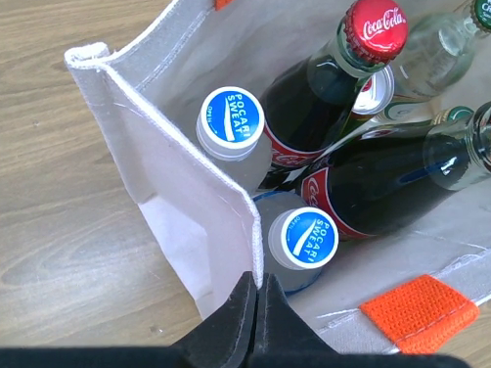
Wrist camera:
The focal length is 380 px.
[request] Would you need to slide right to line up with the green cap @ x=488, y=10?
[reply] yes
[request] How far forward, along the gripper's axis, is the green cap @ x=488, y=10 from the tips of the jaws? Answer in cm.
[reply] Roughly 21.1 centimetres ahead of the tips.
